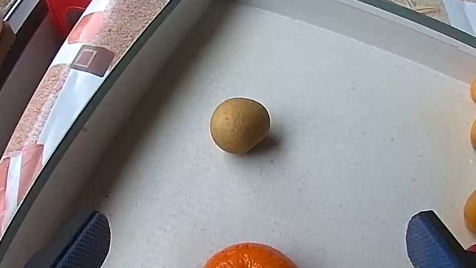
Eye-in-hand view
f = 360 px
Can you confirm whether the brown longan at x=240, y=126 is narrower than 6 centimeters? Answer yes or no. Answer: yes
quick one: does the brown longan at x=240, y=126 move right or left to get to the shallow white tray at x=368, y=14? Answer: right
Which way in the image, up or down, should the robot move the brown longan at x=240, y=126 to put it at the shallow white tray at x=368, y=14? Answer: up
